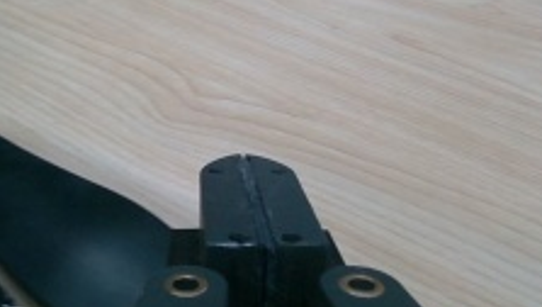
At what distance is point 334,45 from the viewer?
1.092 ft

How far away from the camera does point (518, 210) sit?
252 millimetres

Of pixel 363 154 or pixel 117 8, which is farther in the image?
pixel 117 8

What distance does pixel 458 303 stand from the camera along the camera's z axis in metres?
0.220

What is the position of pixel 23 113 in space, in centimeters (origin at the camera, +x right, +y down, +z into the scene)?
(-14.3, -2.3, 29.0)

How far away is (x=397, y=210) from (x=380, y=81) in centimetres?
9.0

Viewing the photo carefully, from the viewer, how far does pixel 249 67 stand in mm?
318

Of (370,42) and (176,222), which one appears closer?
(176,222)

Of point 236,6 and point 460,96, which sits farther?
point 236,6

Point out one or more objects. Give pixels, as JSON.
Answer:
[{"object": "stapler", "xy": [13, 215]}]

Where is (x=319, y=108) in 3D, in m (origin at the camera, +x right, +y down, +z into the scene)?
(0.025, -0.024, 0.295)

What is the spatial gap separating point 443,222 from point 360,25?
15.2cm

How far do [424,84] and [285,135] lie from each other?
0.087 metres

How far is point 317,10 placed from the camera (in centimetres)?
35.8

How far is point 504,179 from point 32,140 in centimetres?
24.0

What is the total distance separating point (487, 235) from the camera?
0.242 meters

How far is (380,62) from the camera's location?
12.68 inches

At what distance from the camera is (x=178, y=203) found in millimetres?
250
